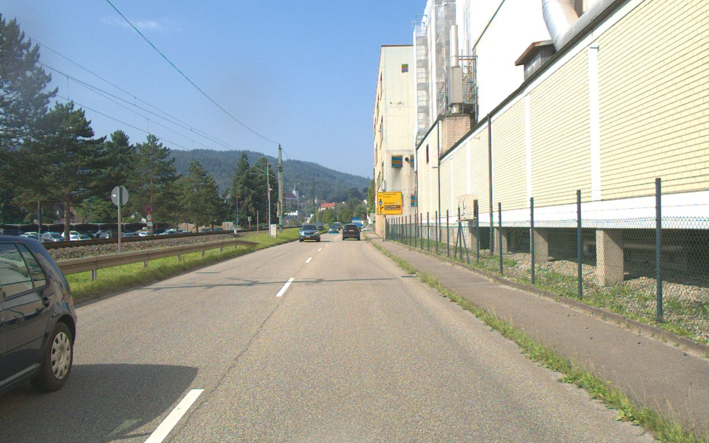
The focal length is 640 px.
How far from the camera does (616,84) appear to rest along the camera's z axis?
11.8m

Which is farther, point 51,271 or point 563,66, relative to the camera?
point 563,66

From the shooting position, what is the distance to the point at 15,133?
159 ft

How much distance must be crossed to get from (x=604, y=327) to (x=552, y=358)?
2186 mm

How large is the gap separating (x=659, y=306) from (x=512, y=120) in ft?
35.4

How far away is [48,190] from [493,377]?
55805 millimetres

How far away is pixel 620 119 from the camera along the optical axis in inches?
451

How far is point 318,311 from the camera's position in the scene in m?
11.6

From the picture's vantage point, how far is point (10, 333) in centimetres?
510

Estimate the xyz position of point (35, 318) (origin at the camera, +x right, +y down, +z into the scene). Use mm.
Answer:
(-2675, 775, 5342)

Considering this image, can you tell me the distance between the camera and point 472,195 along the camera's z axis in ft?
83.7

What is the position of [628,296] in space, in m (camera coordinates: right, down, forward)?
(4.28, 1.11, 9.99)

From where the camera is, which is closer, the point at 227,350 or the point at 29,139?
the point at 227,350

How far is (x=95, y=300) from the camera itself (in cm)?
666

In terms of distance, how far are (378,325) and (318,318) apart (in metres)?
1.26

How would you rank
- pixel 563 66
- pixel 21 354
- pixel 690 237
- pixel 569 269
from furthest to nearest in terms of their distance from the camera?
pixel 569 269, pixel 563 66, pixel 690 237, pixel 21 354

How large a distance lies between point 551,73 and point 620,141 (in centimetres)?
459

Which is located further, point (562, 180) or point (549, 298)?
point (562, 180)

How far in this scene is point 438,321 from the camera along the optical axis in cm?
1044

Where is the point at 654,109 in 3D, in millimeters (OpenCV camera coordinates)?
(4756, -1683, 10133)

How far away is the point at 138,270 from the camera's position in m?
19.1

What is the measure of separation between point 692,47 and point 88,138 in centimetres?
5941

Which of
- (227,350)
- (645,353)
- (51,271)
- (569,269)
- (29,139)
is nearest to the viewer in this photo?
(51,271)
